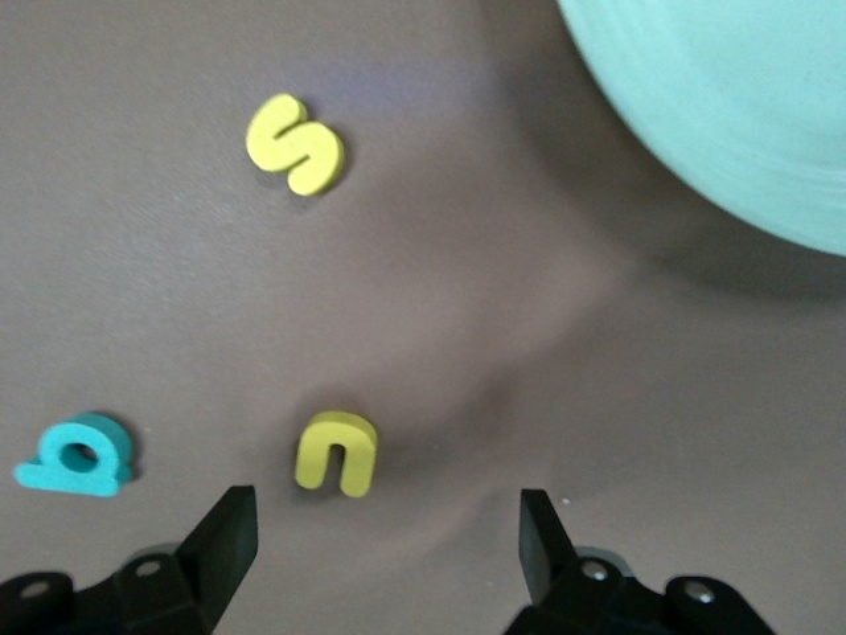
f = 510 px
What distance lies between the blue plate at (730, 86) and the tips of the gripper? No need to be exact. 6 inches.
